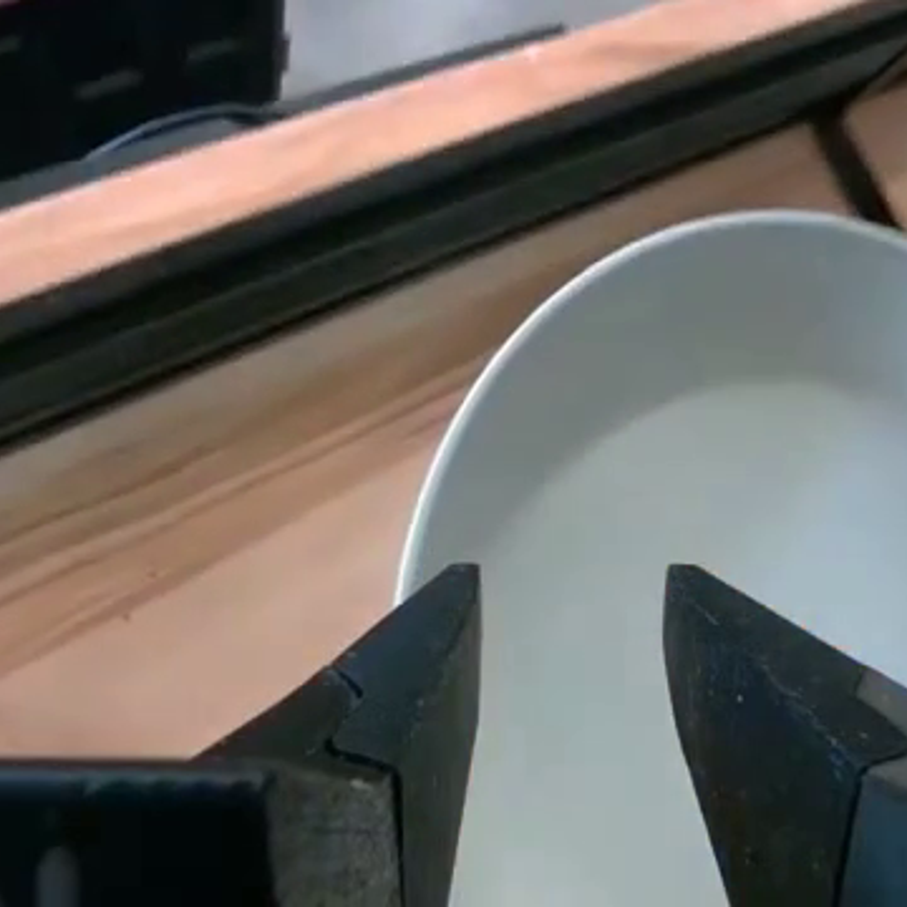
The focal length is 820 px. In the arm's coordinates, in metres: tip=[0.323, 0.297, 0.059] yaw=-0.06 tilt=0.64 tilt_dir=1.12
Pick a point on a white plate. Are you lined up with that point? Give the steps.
White plate: pixel (774, 411)
Spot straight below the gripper: (470, 622)
Offset right in the picture ≈ 0.077 m
Offset up in the picture ≈ 0.053 m
Picture right, in the arm's axes = (cos(yaw), sin(yaw)) = (cos(-0.06), sin(-0.06)) = (0.998, -0.060)
Picture up, in the arm's axes = (-sin(yaw), cos(yaw)) = (0.060, 0.998)
Move = offset right * picture right + offset up * picture up = 0.077 * (0.998, -0.060) + 0.053 * (0.060, 0.998) = (0.080, 0.048) m
New position = tip + move = (0.323, 0.297) + (0.080, 0.048) = (0.403, 0.345) m
Distance to move = sqrt(0.080^2 + 0.048^2) = 0.093 m
Lined up (within 0.02 m)? 0.093 >= 0.02, so no
